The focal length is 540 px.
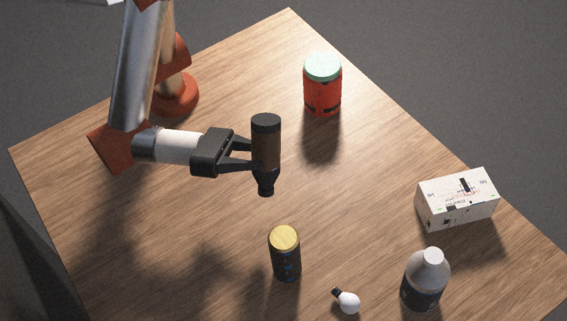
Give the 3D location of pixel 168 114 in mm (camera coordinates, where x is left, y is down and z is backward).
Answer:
(259, -105, -1223)

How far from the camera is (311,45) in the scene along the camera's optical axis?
134.6 centimetres

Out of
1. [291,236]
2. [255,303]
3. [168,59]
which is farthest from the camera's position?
[168,59]

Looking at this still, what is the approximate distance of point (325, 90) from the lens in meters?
1.134

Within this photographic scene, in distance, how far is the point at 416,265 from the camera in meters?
0.852

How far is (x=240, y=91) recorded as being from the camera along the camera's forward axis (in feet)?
4.171

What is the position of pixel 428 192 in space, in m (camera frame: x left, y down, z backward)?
(-0.268, 0.059, -1.003)

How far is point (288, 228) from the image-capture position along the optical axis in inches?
35.68

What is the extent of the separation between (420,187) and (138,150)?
1.700 feet

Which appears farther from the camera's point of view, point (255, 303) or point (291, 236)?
point (255, 303)

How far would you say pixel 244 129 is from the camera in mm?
1206

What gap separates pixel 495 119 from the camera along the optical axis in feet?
7.021

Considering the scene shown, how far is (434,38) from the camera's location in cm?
242.1

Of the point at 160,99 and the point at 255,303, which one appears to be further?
the point at 160,99

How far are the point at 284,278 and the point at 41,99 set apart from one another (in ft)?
5.905

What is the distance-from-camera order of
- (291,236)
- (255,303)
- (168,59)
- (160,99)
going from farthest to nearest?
(160,99) → (168,59) → (255,303) → (291,236)

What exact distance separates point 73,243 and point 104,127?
260 mm

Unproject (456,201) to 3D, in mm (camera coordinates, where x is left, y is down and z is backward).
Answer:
(-314, 75, -988)

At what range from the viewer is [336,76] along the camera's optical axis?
1122 mm

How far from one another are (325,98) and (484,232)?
41.4 centimetres

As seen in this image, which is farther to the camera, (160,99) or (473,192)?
(160,99)

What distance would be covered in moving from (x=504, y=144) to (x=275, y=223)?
1334 millimetres

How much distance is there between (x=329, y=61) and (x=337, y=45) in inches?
53.04
